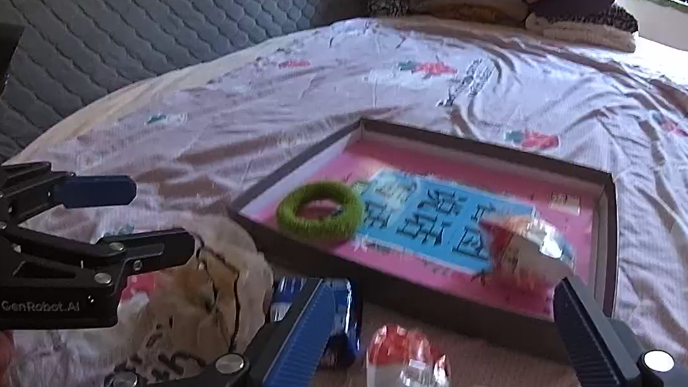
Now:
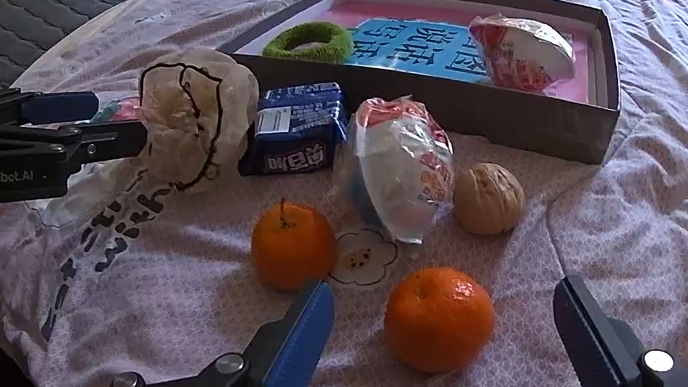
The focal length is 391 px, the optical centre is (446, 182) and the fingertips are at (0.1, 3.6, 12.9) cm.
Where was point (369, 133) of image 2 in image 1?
[378, 374]
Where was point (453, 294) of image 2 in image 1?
out of view
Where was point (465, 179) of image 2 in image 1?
out of view
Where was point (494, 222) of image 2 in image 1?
out of view
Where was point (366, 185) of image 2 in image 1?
out of view
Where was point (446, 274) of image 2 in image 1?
out of view
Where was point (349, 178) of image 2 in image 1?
out of view
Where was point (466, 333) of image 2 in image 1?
out of view
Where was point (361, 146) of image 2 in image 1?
out of view
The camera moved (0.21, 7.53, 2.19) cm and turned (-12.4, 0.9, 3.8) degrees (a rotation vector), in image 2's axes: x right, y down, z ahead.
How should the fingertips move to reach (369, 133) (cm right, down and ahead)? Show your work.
Match in image 1: (378, 374)
Lens distortion: too large to triangulate
Estimated depth ≈ 15.9 cm
Right of the camera = (x − centre x) × depth ÷ focal length = (369 − 446) × 15.9 ÷ 391 = -3.1 cm
Down from the camera = (y − centre y) × depth ÷ focal length = (133 − 182) × 15.9 ÷ 391 = -2.0 cm
Offset = (right, down, depth) − fingertips = (-3.1, -2.0, 15.9) − (0.1, 3.6, 12.9) = (-3.2, -5.6, 3.0) cm
If I closed now, would that point be between the fingertips? no
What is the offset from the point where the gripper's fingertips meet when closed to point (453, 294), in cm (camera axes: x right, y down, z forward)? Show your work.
Match in image 1: out of view, so can't triangulate
Estimated depth ≈ 13.1 cm
Right of the camera = (x − centre x) × depth ÷ focal length = (453 − 446) × 13.1 ÷ 391 = 0.2 cm
Down from the camera = (y − centre y) × depth ÷ focal length = (294 − 182) × 13.1 ÷ 391 = 3.8 cm
Offset = (right, down, depth) − fingertips = (0.2, 3.8, 13.1) − (0.1, 3.6, 12.9) = (0.1, 0.2, 0.2) cm
If I closed now, would that point be between the fingertips? yes
